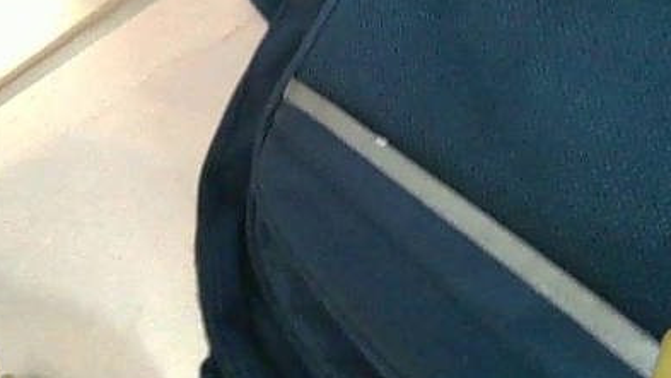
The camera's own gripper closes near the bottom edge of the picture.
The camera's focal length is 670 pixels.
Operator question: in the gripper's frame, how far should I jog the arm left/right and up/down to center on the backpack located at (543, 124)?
right by 75 millimeters; down by 29 millimeters
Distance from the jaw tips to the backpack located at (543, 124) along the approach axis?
135 millimeters
